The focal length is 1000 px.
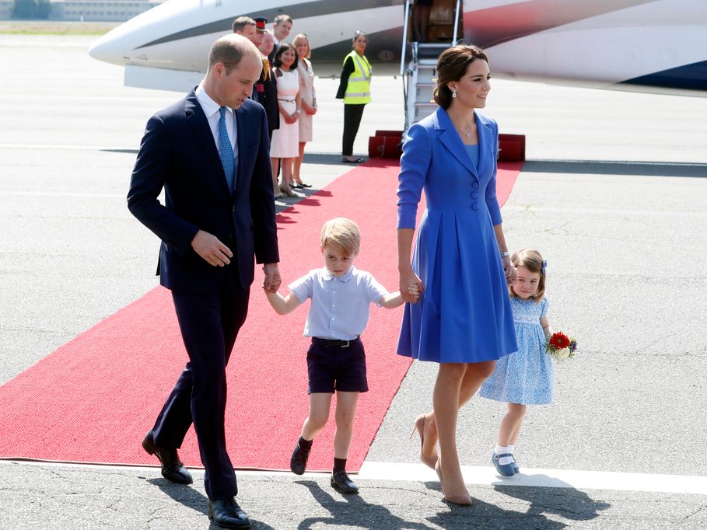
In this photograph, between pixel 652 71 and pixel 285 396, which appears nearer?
pixel 285 396

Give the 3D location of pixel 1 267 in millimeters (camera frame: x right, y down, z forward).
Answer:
(-2915, 23, 8200)

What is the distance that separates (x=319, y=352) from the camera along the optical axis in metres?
4.15

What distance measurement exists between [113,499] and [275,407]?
4.06ft

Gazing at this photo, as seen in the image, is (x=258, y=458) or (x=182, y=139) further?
(x=258, y=458)

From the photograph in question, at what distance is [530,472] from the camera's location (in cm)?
442

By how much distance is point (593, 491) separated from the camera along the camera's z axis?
13.8ft

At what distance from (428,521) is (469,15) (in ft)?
40.7

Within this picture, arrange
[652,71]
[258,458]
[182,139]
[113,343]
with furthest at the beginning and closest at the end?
[652,71] > [113,343] > [258,458] > [182,139]

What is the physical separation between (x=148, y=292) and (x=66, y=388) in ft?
7.06

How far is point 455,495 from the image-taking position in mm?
4051

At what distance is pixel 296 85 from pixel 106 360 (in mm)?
6283

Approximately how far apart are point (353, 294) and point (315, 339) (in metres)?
0.25

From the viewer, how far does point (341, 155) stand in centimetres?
1580

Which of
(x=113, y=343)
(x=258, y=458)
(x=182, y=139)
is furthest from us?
(x=113, y=343)

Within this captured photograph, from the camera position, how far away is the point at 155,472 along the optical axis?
4.34 m

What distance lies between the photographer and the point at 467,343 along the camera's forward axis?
4.01 metres

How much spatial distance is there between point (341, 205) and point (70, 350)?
535 cm

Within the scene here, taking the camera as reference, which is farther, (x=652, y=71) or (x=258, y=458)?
(x=652, y=71)

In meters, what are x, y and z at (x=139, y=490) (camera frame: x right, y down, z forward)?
(-0.89, 0.94, 4.15)

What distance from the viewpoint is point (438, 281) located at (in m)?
4.06

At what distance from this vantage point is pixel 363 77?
1441cm

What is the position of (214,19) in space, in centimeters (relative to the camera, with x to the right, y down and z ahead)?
(-215, -378, 1533)
